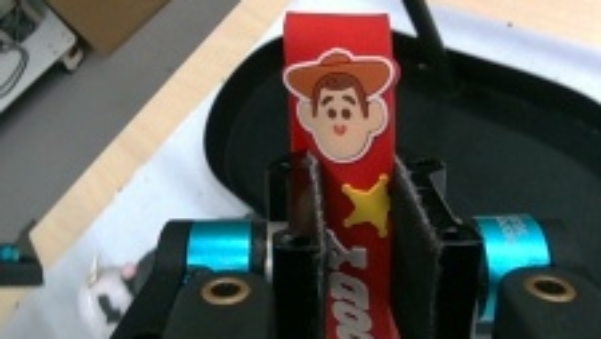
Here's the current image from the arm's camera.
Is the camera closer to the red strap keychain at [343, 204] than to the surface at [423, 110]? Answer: Yes
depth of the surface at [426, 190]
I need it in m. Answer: 0.089m
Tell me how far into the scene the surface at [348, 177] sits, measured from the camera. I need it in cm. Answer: 9.4cm
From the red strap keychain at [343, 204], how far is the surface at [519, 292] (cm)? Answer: 3.4cm
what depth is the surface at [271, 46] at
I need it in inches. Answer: 17.4in
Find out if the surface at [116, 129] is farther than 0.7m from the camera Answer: Yes
